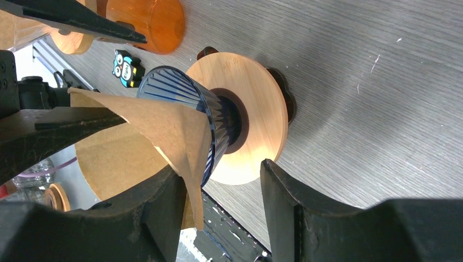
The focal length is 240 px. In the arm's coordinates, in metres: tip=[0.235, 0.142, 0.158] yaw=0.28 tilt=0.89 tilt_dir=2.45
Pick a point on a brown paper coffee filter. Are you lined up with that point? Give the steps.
Brown paper coffee filter: at (166, 127)
Spot straight below the gripper: (223, 162)
Error right in the picture ≈ -0.011 m
Error up in the picture ≈ 0.026 m
Picture right, in the arm's axes = (cos(yaw), sin(yaw)) = (cos(0.28), sin(0.28)) = (0.961, 0.276)
Picture up, in the arm's axes = (-sin(yaw), cos(yaw)) = (-0.276, 0.961)
Move = error right × picture right + error up × picture up = -0.011 × (0.961, 0.276) + 0.026 × (-0.276, 0.961) = (-0.018, 0.022) m
Target = tip + move = (0.235, 0.142) + (-0.018, 0.022) = (0.217, 0.164) m
Length of the move = √((-0.018)² + 0.022²) = 0.028 m
Lined up (within 0.02 m)? 0.028 ≥ 0.02, so no
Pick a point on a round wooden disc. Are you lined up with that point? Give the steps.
Round wooden disc: at (227, 71)
Spot straight below the gripper: (223, 162)
Error right in the picture ≈ -0.034 m
Error up in the picture ≈ 0.062 m
Picture right, in the arm's axes = (cos(yaw), sin(yaw)) = (cos(0.28), sin(0.28)) = (0.961, 0.276)
Picture up, in the arm's axes = (-sin(yaw), cos(yaw)) = (-0.276, 0.961)
Move = error right × picture right + error up × picture up = -0.034 × (0.961, 0.276) + 0.062 × (-0.276, 0.961) = (-0.050, 0.050) m
Target = tip + move = (0.235, 0.142) + (-0.050, 0.050) = (0.185, 0.192) m
Length of the move = √((-0.050)² + 0.050²) = 0.071 m
Lined up (within 0.02 m)? 0.071 ≥ 0.02, so no
